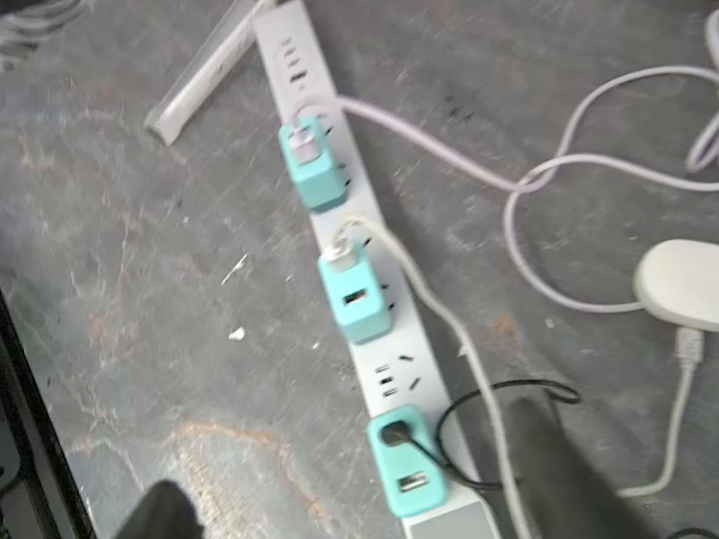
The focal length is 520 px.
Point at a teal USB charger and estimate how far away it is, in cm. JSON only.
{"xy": [411, 473], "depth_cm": 27.5}
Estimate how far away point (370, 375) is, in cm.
31.2
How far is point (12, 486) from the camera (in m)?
0.319
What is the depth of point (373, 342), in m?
0.321
